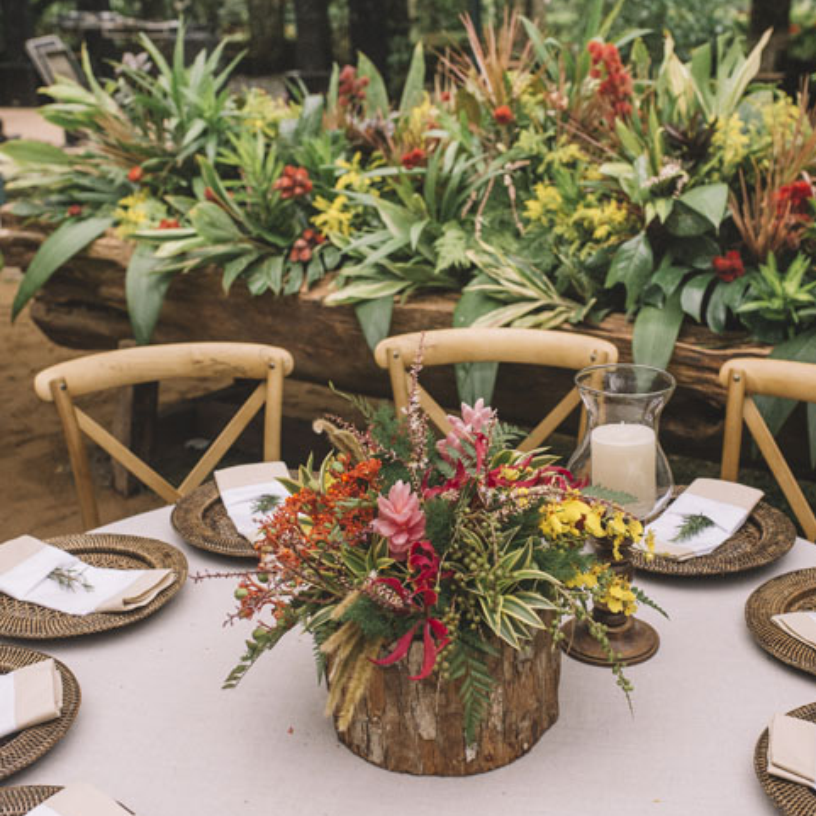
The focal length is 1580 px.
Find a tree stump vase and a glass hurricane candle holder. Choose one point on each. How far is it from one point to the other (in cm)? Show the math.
Tree stump vase: at (438, 715), depth ≈ 163.2 cm
Glass hurricane candle holder: at (625, 482), depth ≈ 186.8 cm
Offset in the image plane ≈ 32.3 cm
Depth offset = 186.8 - 163.2 = 23.6 cm
Total distance = √(offset in the image plane² + depth offset²) = √(32.3² + 23.6²) = 40.0 cm
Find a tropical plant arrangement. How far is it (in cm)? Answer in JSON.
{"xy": [435, 557], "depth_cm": 158.2}
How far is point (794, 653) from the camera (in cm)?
185.7
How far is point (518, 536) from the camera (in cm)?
167.5
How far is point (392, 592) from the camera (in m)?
1.526
